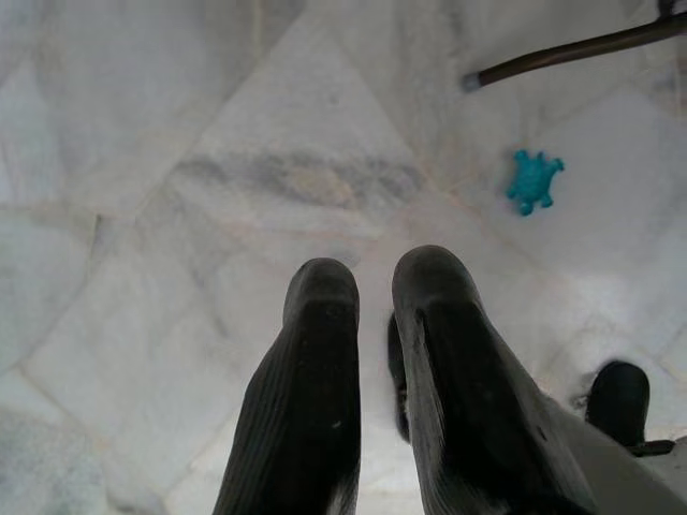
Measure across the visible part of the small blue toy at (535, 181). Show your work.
Real size ≈ 8.8 cm
Opposite edges: (529, 214), (541, 152)
Apparent size = √((541 − 529)² + (214 − 152)²) = 63 px
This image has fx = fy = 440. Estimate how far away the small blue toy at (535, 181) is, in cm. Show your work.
Depth = focal length × real size / apparent size = 440 × 8.8 / 63 = 61.5 cm
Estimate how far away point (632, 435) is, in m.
0.58
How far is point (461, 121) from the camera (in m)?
0.64
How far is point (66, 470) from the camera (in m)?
0.68
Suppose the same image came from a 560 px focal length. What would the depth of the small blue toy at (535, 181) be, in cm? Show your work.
Depth = focal length × real size / apparent size = 560 × 8.8 / 63 = 78.2 cm
